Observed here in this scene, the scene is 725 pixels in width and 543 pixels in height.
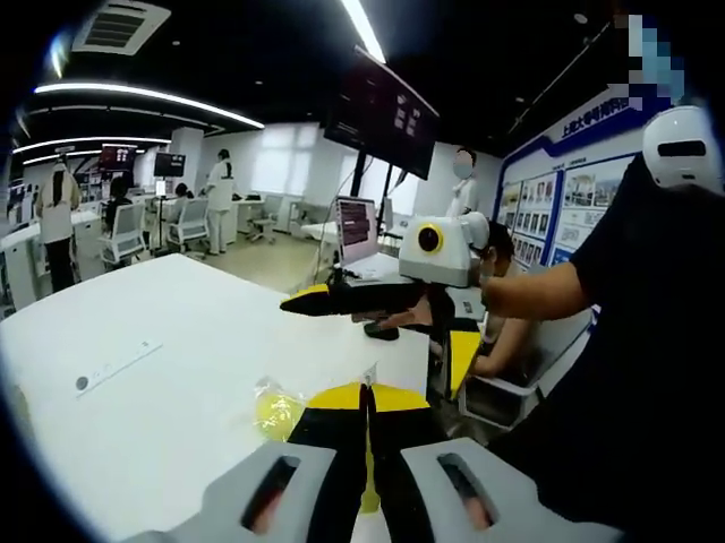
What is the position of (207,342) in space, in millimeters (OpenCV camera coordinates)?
(-367, 163, 448)

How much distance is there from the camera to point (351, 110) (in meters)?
0.591

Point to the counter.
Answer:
[170,385]

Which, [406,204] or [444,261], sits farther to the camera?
[406,204]

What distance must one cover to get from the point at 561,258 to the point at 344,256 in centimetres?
187.4

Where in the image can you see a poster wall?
[566,160]

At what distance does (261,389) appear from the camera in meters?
0.354

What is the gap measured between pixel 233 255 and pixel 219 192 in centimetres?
100.3

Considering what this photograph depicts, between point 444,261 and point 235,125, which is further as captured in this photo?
point 235,125

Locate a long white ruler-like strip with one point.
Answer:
[113,368]

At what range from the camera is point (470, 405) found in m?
0.815

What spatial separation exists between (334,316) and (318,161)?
474.1cm

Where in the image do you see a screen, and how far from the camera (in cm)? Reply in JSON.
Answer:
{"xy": [381, 113], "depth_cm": 67.4}

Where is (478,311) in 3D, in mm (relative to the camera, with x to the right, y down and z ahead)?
(82, 29, 161)

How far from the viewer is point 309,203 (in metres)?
4.835

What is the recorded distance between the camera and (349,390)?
97 mm

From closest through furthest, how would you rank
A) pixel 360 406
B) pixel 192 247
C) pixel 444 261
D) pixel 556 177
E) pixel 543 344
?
pixel 360 406 → pixel 444 261 → pixel 543 344 → pixel 556 177 → pixel 192 247

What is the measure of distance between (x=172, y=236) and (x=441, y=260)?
3365 millimetres

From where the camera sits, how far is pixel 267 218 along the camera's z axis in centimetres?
426.1

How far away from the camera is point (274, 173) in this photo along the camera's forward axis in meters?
4.832

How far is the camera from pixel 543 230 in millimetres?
1967
